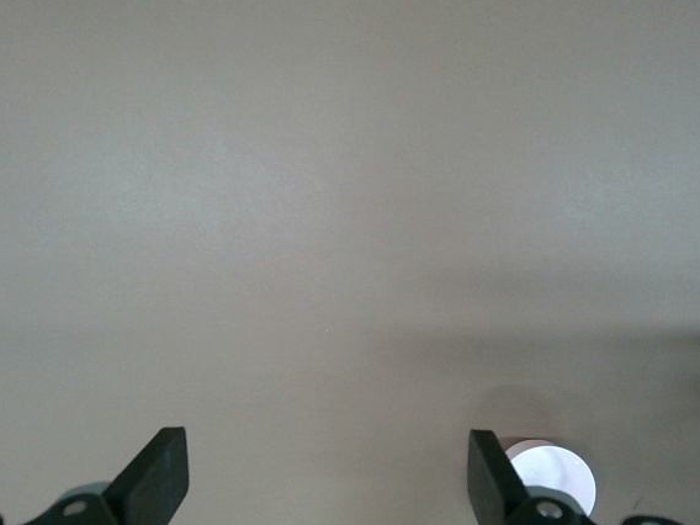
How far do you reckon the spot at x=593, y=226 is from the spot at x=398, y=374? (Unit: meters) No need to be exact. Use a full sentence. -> The spot at x=593, y=226 and the spot at x=398, y=374 sit about 0.29 m from each other.
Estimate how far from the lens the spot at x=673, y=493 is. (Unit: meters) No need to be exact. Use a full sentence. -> Along the camera's viewing axis, the spot at x=673, y=493 is 0.58 m out.
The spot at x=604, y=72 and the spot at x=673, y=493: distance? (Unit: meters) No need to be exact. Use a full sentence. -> The vector from the spot at x=604, y=72 to the spot at x=673, y=493 has a length of 0.53 m.
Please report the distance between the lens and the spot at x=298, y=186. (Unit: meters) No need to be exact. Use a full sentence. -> The camera is separated from the spot at x=298, y=186 by 0.57 m.
